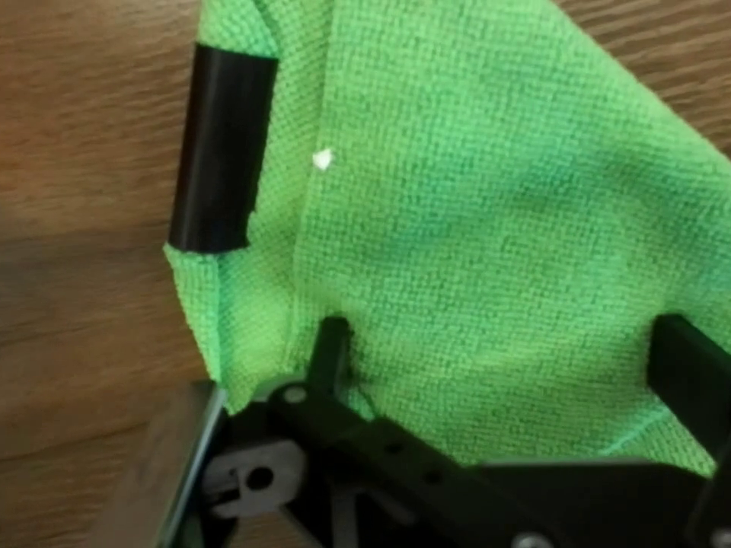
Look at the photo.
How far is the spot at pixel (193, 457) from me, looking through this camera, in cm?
9.7 centimeters
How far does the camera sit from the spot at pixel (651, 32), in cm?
12.9 centimeters
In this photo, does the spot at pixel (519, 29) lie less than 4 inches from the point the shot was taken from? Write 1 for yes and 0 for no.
0
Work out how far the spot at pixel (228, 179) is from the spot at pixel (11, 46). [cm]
6.1 centimeters
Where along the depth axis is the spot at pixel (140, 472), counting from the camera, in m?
0.094 meters
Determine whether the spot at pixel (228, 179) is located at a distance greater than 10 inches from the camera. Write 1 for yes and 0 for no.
0
